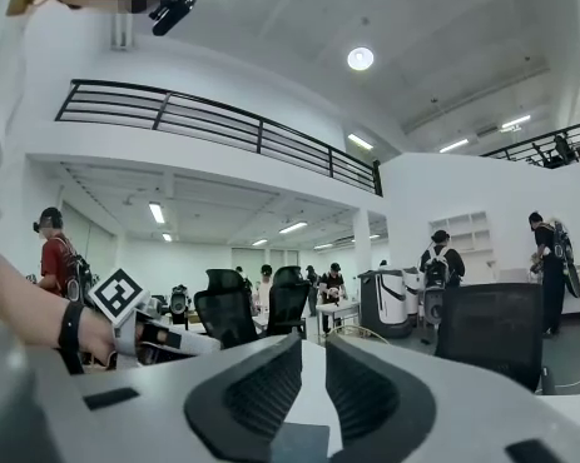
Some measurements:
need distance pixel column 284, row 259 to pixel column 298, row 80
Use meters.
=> 5.3
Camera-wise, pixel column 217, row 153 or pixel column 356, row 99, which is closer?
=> pixel column 217, row 153
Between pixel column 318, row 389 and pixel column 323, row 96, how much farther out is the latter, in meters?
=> 3.4
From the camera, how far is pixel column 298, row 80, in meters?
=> 3.6
